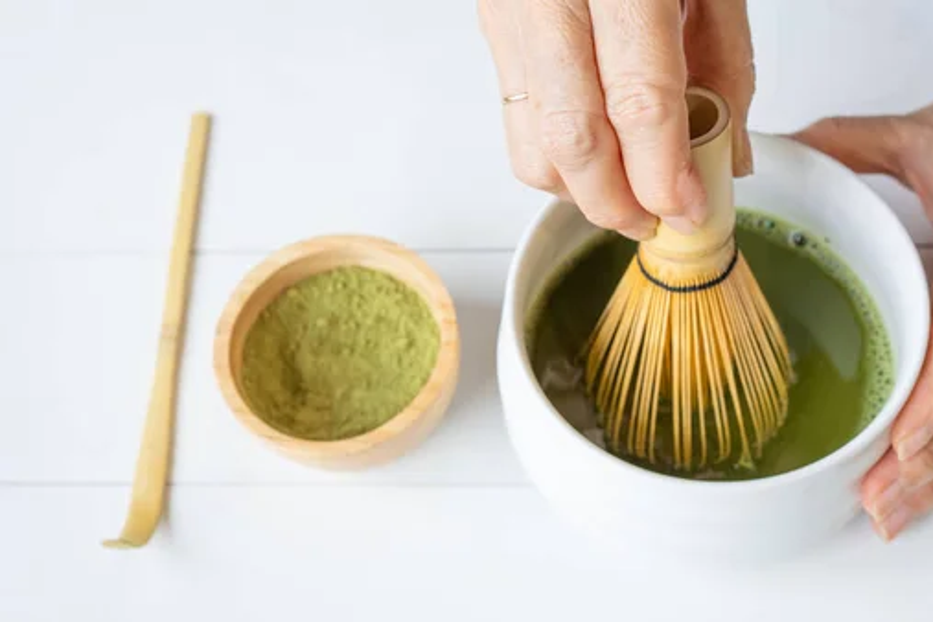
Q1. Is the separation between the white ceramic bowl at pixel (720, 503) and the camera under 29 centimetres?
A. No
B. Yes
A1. A

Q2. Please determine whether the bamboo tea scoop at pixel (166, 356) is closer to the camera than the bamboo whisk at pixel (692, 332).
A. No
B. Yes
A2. A

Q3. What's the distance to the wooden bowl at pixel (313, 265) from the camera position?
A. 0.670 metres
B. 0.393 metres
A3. A

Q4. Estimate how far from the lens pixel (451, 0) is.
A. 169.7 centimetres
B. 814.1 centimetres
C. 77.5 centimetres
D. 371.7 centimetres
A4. C

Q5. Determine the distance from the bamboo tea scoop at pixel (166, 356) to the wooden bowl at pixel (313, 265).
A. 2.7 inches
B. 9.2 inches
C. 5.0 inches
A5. A

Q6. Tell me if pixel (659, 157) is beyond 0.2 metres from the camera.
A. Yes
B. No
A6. A

